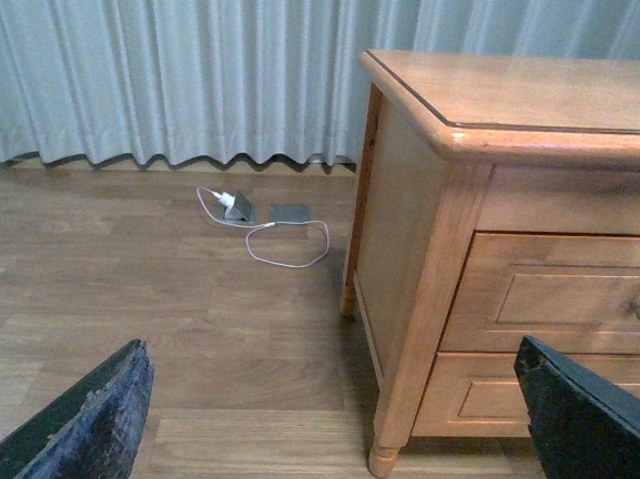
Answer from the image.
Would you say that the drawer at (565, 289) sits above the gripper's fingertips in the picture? yes
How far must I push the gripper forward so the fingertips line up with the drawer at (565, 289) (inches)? 11.2
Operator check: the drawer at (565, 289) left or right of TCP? right
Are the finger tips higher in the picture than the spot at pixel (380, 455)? yes
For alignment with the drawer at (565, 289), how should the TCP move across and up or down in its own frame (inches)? 10.5 to the right, then 6.4 down
